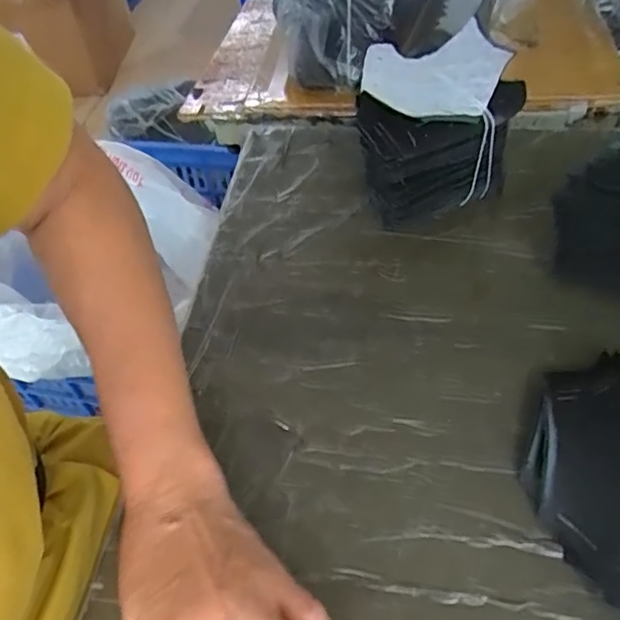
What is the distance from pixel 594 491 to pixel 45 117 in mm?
350

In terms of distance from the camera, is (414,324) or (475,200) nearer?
(414,324)

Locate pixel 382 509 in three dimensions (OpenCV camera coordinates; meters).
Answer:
(0.041, 0.115, 0.313)

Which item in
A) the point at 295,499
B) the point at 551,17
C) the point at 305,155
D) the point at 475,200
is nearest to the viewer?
the point at 295,499

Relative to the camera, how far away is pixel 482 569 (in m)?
0.291

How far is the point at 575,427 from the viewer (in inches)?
12.57

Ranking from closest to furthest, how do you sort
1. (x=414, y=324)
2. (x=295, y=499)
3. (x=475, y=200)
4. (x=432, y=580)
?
(x=432, y=580) → (x=295, y=499) → (x=414, y=324) → (x=475, y=200)

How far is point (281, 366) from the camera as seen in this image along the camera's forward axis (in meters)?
0.379

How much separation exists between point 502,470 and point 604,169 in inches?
8.09

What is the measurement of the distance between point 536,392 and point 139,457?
24.6 centimetres

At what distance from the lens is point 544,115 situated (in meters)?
0.583

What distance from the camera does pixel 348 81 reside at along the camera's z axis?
1.993ft

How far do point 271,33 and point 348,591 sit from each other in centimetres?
79.0

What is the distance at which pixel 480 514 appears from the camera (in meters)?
0.310

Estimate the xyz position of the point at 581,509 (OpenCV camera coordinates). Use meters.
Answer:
(0.147, 0.109, 0.298)

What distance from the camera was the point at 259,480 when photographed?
0.326 metres

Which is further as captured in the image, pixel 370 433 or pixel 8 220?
pixel 370 433

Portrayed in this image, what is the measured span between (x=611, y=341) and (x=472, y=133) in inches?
6.84

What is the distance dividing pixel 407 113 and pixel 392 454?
226 millimetres

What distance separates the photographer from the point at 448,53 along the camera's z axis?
44.1cm

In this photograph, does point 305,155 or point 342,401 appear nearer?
point 342,401

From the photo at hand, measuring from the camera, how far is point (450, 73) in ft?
1.400

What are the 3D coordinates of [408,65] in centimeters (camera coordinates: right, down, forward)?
(7.6, -18.9, 44.6)
